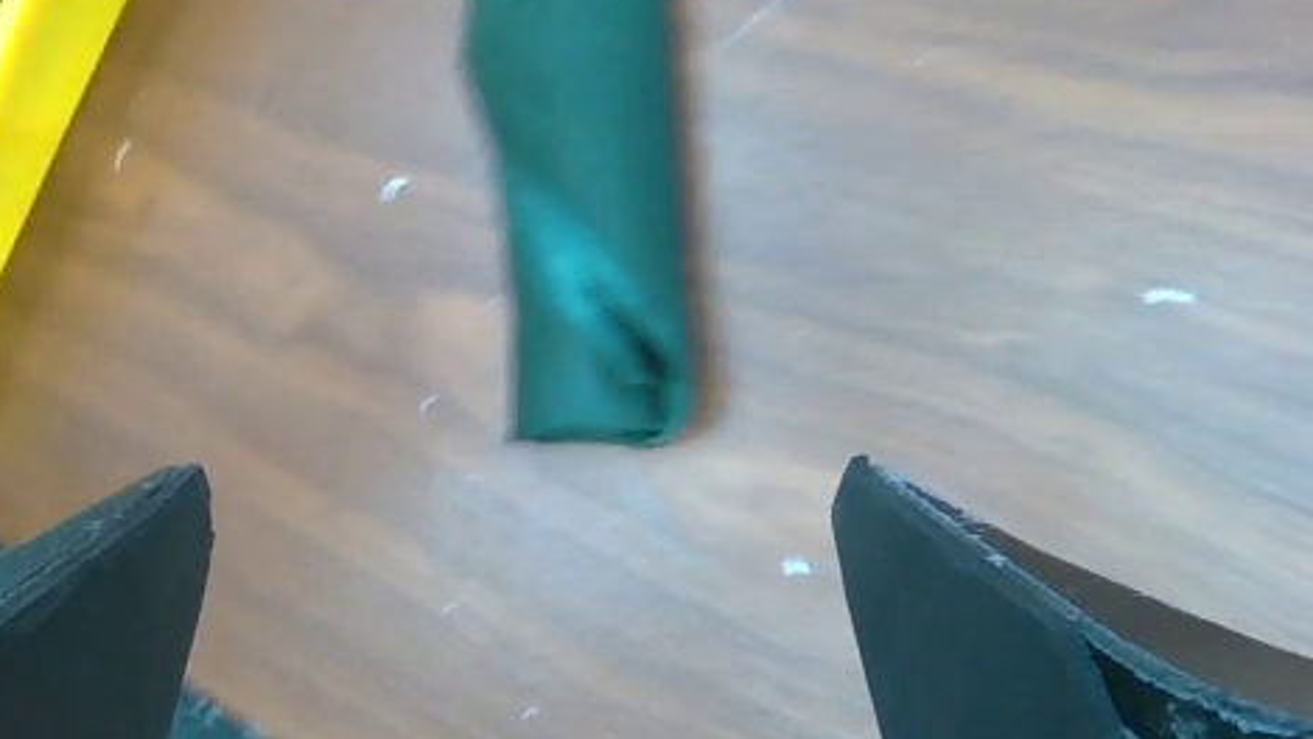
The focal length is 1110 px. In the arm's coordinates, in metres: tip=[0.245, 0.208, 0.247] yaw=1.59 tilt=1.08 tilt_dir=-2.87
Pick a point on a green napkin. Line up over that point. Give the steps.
Green napkin: pixel (566, 46)
Spot straight below the gripper: (833, 505)
Offset right in the image ≈ -0.076 m
Offset up in the image ≈ 0.155 m
Image right, in the arm's axes = (cos(yaw), sin(yaw)) = (cos(1.59), sin(1.59)) = (-0.019, 1.000)
Image up, in the arm's axes = (-sin(yaw), cos(yaw)) = (-1.000, -0.019)
Move = offset right × image right + offset up × image up = -0.076 × (-0.019, 1.000) + 0.155 × (-1.000, -0.019) = (-0.154, -0.079) m
Goal = tip + move = (0.245, 0.208) + (-0.154, -0.079) = (0.091, 0.129) m
Distance to move = √((-0.154)² + (-0.079)²) = 0.173 m
Lined up before moving (within 0.02 m)? 0.173 ≥ 0.02, so no
